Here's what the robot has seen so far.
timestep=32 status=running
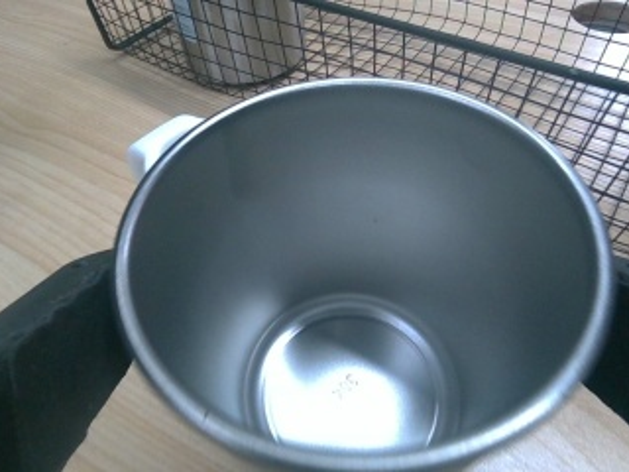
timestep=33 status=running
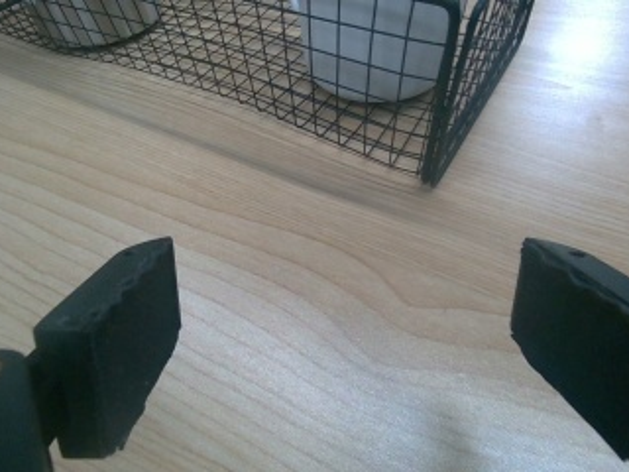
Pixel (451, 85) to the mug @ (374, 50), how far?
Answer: 5.6 cm
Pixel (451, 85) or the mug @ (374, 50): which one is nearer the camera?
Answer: Pixel (451, 85)
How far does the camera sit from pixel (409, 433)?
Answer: 12.8 cm
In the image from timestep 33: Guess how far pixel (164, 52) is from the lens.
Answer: 27.6 cm
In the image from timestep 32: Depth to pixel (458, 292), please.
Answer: 10.3 cm
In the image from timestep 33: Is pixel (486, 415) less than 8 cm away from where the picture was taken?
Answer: Nope
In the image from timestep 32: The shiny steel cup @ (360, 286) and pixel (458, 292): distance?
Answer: 2.8 cm
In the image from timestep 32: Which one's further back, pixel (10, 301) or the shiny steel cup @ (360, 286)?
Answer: Pixel (10, 301)
